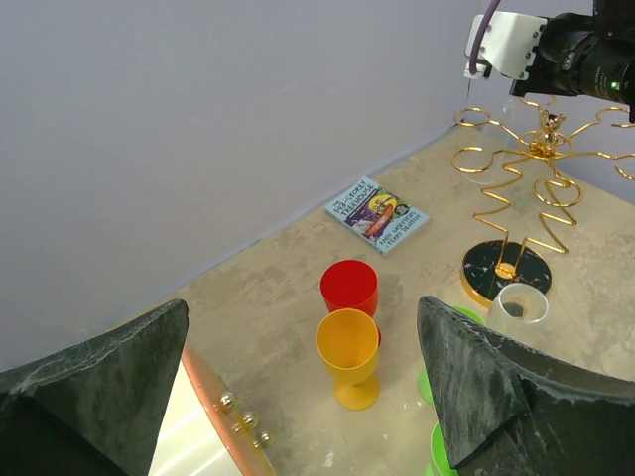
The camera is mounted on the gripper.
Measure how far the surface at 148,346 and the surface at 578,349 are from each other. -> 69.1 centimeters
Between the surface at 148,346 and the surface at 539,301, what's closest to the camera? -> the surface at 148,346
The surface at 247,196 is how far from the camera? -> 80.2 centimeters
